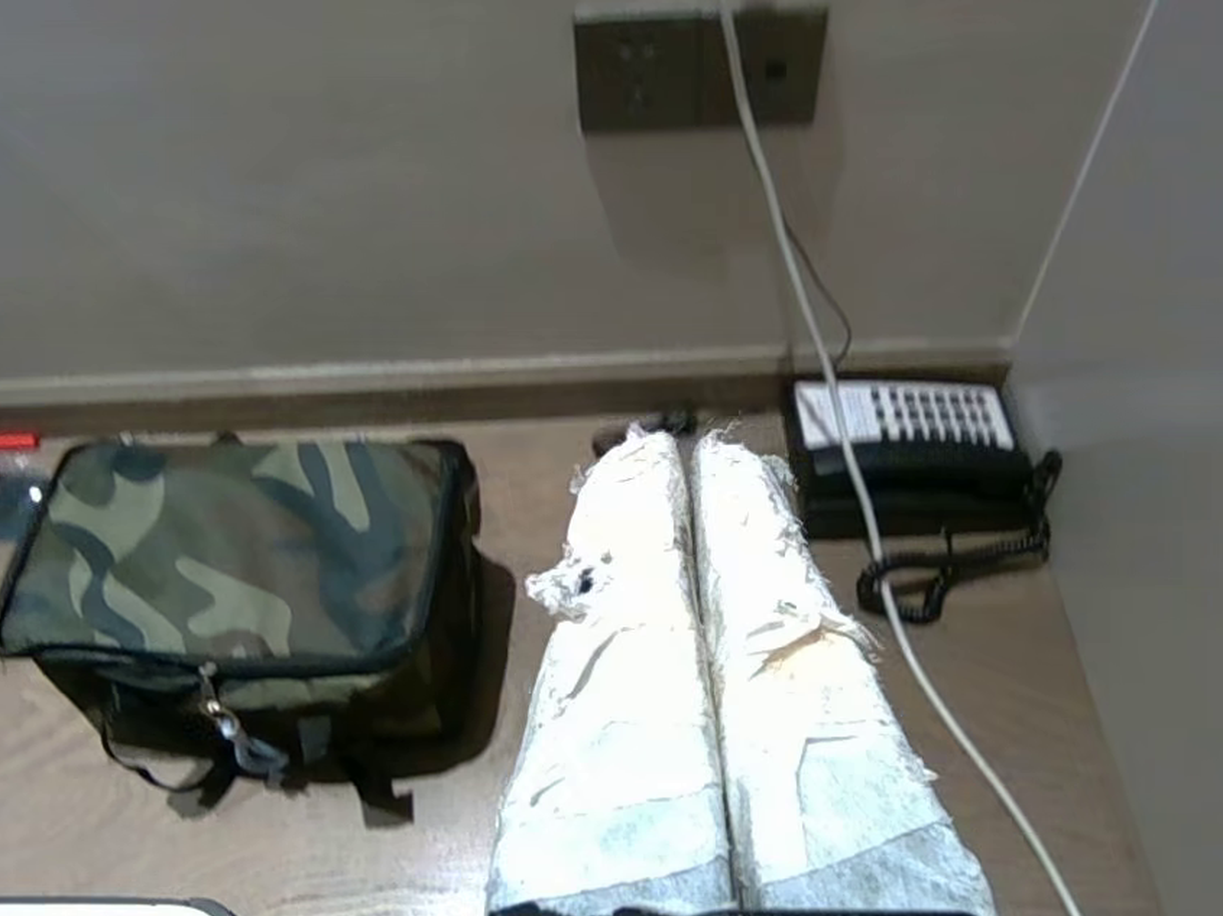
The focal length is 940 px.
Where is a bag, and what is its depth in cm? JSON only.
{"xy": [236, 597], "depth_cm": 66.7}
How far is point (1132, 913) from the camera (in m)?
0.678
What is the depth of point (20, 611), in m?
0.660
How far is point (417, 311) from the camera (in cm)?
86.8
